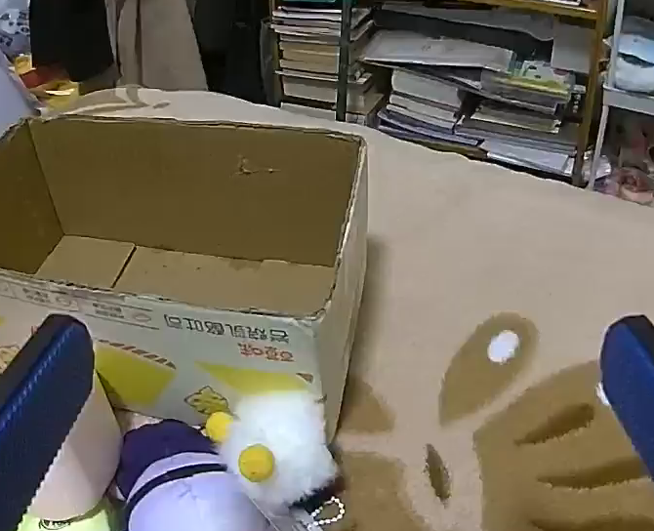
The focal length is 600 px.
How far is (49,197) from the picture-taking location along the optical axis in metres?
0.42

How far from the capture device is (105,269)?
1.391 ft

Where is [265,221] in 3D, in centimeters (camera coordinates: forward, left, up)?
(40.4, 4.1, 2.9)

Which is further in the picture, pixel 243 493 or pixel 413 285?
pixel 413 285

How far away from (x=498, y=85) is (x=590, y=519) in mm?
984

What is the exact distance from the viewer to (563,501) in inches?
11.21

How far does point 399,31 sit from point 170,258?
0.91m

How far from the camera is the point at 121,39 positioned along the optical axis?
1.21 metres

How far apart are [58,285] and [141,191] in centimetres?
15.4

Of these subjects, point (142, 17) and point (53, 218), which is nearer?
point (53, 218)

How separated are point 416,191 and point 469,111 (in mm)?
754

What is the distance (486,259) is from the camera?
1.441 ft

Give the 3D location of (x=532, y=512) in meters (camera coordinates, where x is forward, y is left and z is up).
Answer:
(0.283, -0.103, -0.133)

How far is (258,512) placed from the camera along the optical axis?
0.27 meters

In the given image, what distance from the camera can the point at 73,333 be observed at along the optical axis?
0.326ft

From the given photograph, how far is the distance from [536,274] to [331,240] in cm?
15.3

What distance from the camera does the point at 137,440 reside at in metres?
0.30

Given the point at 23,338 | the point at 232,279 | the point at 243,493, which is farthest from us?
the point at 232,279

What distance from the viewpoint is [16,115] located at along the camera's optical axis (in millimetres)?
1353

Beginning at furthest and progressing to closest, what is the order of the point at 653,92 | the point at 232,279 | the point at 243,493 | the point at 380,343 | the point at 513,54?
the point at 513,54 > the point at 653,92 > the point at 232,279 > the point at 380,343 > the point at 243,493

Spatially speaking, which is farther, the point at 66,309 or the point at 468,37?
the point at 468,37

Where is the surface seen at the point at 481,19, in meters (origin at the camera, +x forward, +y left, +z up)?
(1.077, -0.304, 0.474)

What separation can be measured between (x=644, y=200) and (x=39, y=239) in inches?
41.88
